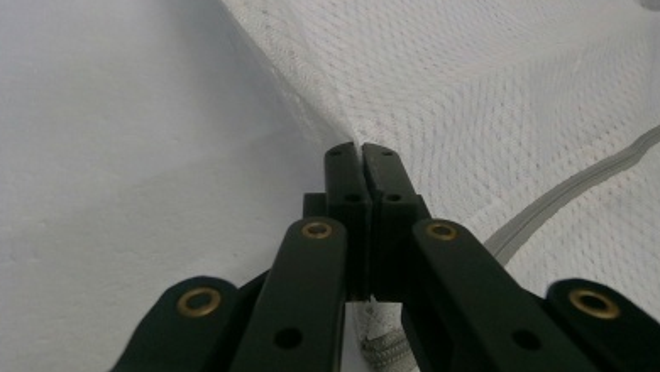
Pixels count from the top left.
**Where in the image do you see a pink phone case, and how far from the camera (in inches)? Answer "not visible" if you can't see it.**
not visible

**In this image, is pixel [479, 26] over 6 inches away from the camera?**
yes

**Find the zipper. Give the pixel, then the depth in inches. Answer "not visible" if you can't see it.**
[584, 180], 8.1 inches

